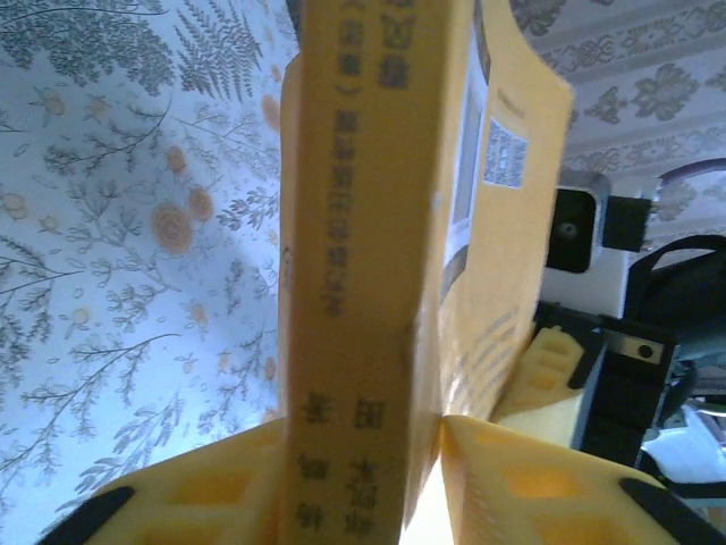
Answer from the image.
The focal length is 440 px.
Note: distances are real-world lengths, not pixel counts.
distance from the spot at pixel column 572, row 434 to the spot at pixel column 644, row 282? 14.9 centimetres.
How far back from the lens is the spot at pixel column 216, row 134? 39.0 centimetres.
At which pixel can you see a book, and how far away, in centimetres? column 363, row 284, 5.3 centimetres
